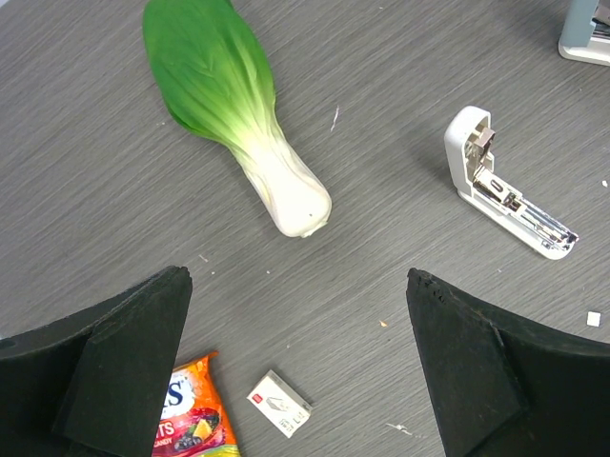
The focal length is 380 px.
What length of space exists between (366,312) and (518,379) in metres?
0.276

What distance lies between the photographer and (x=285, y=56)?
364mm

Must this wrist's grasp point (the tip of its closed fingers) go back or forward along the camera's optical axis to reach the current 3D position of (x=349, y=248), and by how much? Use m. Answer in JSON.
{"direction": "forward", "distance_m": 0.200}

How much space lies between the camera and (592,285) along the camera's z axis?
31.6 cm

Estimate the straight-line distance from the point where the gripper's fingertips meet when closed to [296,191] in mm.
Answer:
162

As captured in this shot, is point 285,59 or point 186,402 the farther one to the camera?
point 285,59

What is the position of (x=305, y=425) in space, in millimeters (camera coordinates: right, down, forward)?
(0, 184, 352)

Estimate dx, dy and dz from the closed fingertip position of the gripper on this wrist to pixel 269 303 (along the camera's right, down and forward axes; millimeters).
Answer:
(-32, 52, 210)

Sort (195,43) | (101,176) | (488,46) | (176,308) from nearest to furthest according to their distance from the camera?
(176,308) → (195,43) → (488,46) → (101,176)

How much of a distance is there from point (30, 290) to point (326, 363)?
327 millimetres

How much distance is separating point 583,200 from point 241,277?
1.029 ft

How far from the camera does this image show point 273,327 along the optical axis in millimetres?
358

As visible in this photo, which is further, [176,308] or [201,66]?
[201,66]

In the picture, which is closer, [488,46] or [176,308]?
[176,308]

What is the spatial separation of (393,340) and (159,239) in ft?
0.815

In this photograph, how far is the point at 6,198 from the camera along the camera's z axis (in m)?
0.408

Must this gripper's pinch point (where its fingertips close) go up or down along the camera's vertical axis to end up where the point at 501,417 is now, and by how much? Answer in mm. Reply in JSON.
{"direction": "down", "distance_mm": 22}

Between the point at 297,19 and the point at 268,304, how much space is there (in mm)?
278

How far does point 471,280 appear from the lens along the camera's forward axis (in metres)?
0.332

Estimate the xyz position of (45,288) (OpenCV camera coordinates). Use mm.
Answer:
(-280, 63, 398)

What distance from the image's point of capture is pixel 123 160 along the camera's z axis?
387 millimetres

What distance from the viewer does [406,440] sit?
33.7 centimetres

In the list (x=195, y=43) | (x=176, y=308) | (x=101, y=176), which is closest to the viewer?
(x=176, y=308)

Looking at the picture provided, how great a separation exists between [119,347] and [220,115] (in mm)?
251

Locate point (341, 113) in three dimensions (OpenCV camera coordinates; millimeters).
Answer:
(34, -110, 354)

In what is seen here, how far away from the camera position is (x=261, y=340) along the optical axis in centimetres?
36.0

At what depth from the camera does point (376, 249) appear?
1.132ft
